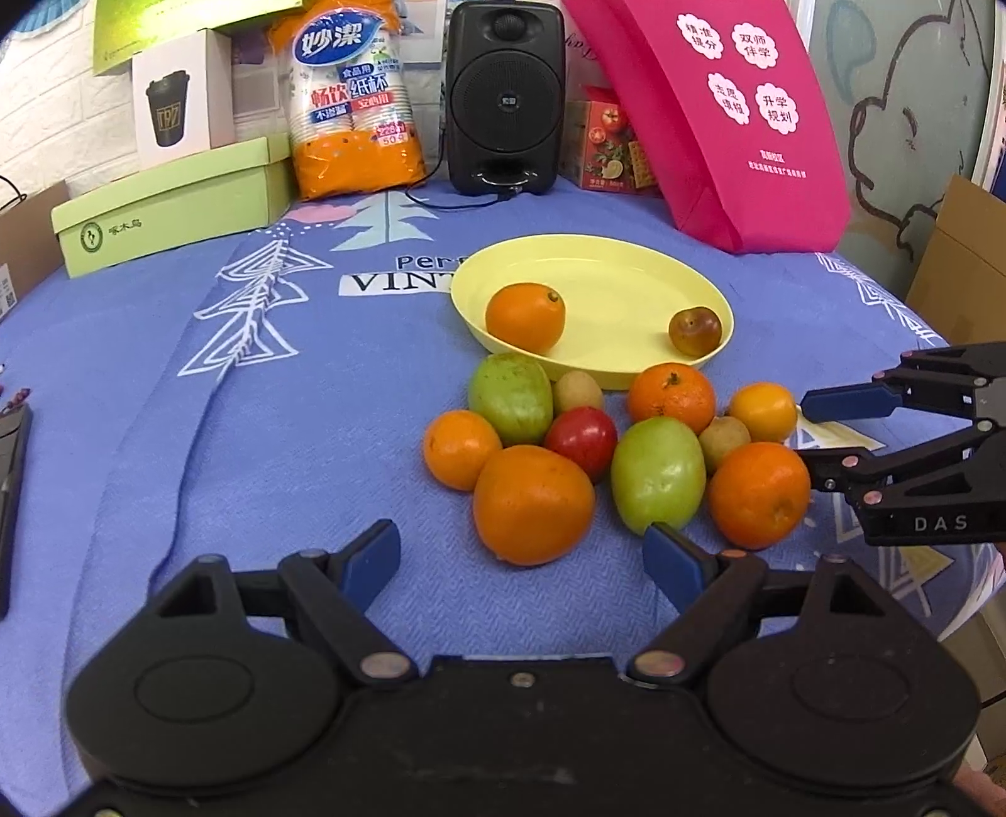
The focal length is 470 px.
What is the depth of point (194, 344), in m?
0.246
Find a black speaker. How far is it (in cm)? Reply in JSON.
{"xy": [505, 95], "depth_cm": 40.6}
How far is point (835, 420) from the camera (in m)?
0.213
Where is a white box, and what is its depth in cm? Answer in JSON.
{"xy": [180, 95], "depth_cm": 30.4}
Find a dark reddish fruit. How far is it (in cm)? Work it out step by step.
Pixel: (693, 328)
Opposite edges: (686, 309), (706, 355)
Apparent size = sqrt((706 - 686)^2 + (355 - 309)^2) = 50 px
Physical size ≈ 2.9 cm
Distance from the camera = focal length * physical size / apparent size = 470 * 2.9 / 50 = 27.3 cm
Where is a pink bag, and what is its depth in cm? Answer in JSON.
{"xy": [724, 120], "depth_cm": 40.2}
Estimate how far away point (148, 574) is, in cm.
13.2
